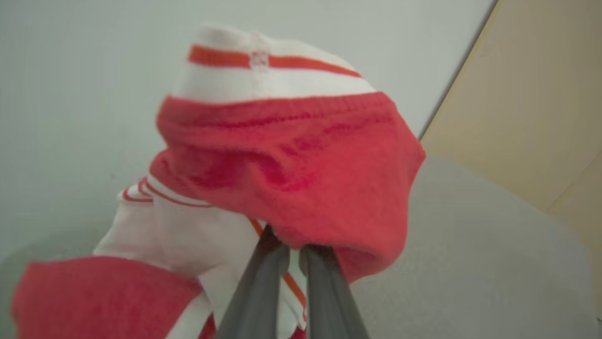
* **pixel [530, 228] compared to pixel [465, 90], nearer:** pixel [530, 228]
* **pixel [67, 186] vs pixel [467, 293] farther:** pixel [67, 186]
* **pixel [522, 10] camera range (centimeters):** 76.0
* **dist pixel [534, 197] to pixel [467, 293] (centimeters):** 85.2
